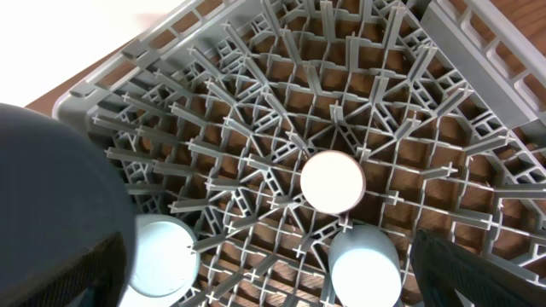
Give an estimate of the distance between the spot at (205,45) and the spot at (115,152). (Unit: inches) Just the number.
7.7

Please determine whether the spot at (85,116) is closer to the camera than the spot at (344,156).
No.

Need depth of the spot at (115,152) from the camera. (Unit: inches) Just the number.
14.1

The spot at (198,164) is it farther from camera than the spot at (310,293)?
Yes.

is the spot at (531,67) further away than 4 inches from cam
Yes.

